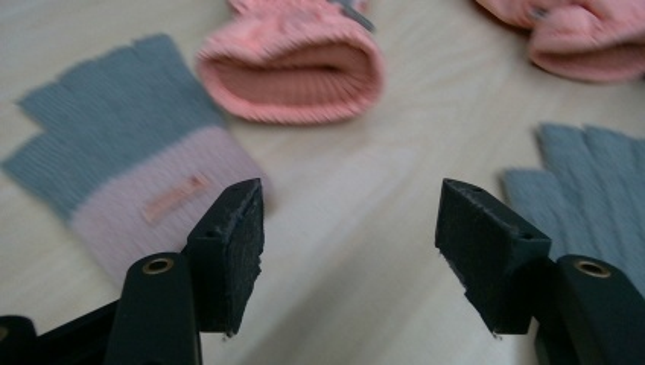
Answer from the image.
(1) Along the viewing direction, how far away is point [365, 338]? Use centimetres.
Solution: 14.2
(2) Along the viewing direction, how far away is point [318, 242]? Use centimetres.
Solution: 16.2
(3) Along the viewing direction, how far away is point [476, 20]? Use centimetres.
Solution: 25.7
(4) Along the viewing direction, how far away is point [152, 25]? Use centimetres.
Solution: 24.0
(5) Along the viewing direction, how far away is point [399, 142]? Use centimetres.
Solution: 19.5
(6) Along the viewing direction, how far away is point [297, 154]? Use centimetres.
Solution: 18.7
